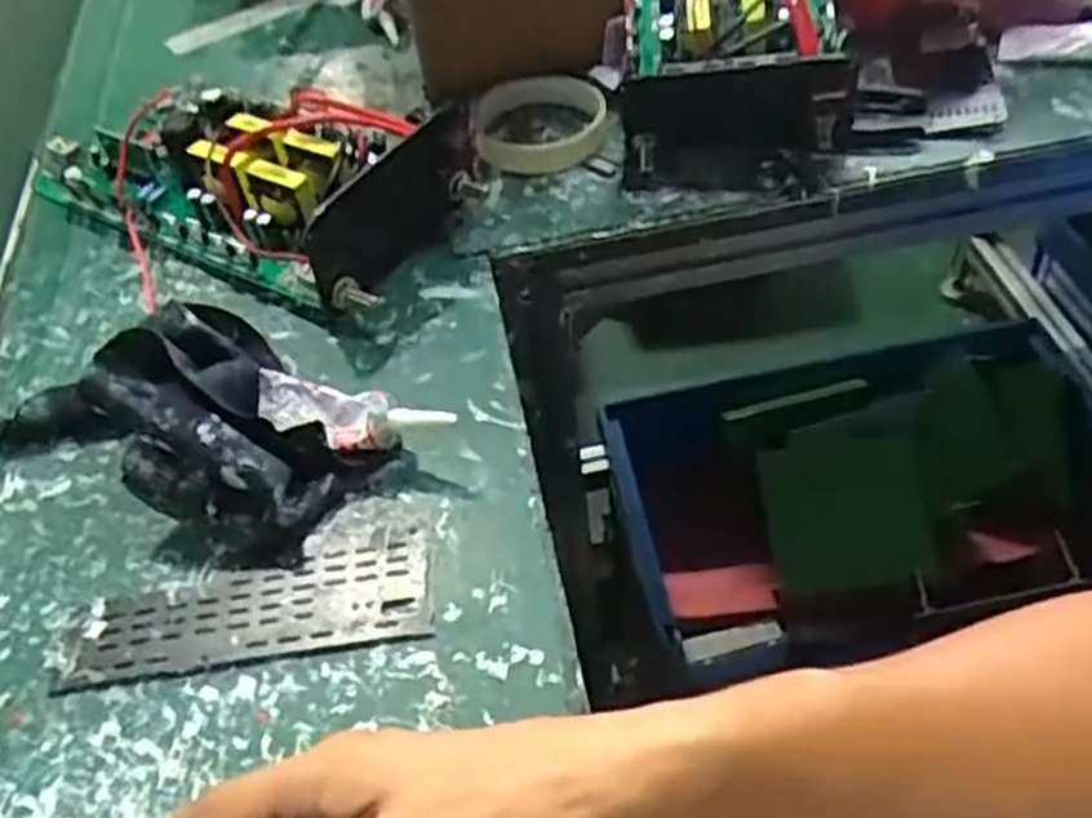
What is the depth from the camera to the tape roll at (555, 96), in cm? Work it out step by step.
Edge pixels: (470, 123), (612, 123)
True size across the view ≈ 9.1 cm
Size in pixels = 612 - 470 = 142 px
Focal length ≈ 960 px
Distance = focal length × true size / size in pixels = 960 × 9.1 / 142 = 61.5 cm
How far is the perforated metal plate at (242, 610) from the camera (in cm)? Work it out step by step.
Edge pixels: (76, 639), (428, 584)
True size across the view ≈ 15.2 cm
Size in pixels = √((428 - 76)² + (639 - 584)²) = 356 px
Distance = focal length × true size / size in pixels = 960 × 15.2 / 356 = 41.0 cm
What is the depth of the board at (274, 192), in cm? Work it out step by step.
Edge pixels: (35, 170), (454, 226)
True size across the view ≈ 25.6 cm
Size in pixels = √((454 - 35)² + (226 - 170)²) = 423 px
Distance = focal length × true size / size in pixels = 960 × 25.6 / 423 = 58.1 cm
